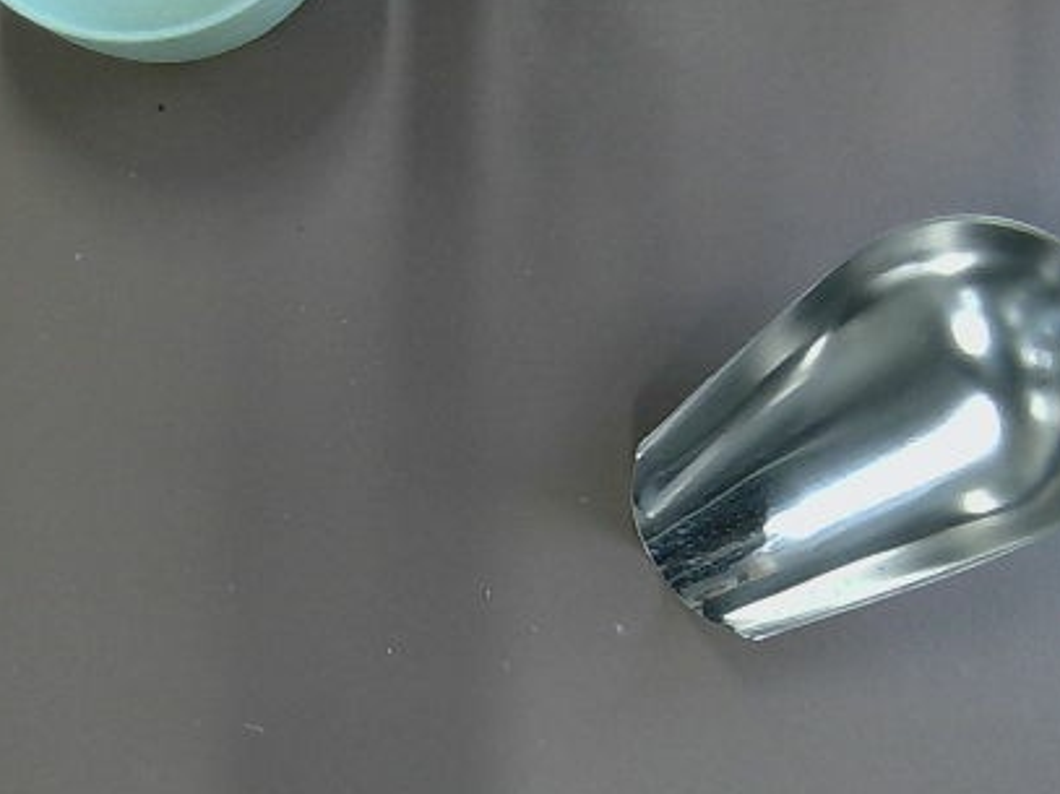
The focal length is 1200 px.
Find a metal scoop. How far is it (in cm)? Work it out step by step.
Position in the image: (889, 425)
Opposite edges: (927, 223), (1044, 530)
Size in the image = sqrt((1044 - 927)**2 + (530 - 223)**2) = 329 px
Real size ~ 9.4 cm
Distance from the camera = focal length * real size / size in the image = 1200 * 9.4 / 329 = 34.3 cm
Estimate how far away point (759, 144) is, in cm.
38.9
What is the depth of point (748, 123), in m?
0.390
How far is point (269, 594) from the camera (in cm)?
39.8
